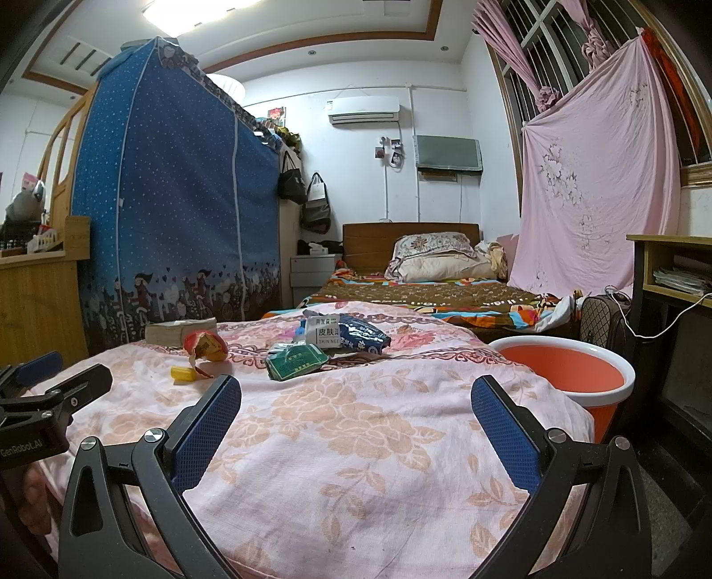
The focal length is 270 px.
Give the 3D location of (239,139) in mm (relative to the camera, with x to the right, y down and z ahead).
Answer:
(-668, -926, 1321)

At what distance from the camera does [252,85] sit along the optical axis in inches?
103.76

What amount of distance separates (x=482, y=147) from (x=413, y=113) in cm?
85.5

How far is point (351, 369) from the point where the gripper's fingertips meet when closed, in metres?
0.11

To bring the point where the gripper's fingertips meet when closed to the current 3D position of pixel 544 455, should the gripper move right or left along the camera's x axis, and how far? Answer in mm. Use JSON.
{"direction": "right", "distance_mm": 53}

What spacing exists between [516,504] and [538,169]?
199.0 cm

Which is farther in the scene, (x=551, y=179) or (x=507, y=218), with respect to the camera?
(x=507, y=218)

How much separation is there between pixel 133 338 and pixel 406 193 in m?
2.65

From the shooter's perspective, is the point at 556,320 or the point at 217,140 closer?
the point at 556,320

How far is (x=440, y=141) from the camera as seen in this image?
245.9cm

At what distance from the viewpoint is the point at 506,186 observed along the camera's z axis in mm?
1936

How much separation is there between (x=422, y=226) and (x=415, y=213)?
0.17 metres

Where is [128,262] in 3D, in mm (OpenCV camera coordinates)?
(-746, -116, 682)

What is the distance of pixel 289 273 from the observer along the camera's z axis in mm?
2372

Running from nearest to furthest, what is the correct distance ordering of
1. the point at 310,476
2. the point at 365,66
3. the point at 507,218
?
the point at 310,476
the point at 507,218
the point at 365,66

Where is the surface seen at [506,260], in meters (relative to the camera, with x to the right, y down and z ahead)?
(1.315, -0.309, 2.064)

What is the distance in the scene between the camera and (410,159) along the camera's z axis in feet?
8.53

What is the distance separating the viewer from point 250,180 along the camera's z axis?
1.50 metres

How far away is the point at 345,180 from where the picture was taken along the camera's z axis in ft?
8.90

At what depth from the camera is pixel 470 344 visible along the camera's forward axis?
1.011ft

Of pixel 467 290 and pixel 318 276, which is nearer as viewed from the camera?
pixel 467 290

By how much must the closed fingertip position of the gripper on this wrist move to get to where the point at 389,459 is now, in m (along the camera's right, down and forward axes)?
(0.020, 0.054, 0.004)

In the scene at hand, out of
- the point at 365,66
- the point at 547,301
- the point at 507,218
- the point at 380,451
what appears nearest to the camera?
the point at 380,451

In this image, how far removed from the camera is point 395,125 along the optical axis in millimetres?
2551

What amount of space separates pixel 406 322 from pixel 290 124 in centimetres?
314.3

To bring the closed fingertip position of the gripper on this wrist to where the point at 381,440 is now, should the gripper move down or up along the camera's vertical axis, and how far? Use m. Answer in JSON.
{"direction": "down", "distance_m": 0.051}

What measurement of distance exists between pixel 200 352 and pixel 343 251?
2.52 metres
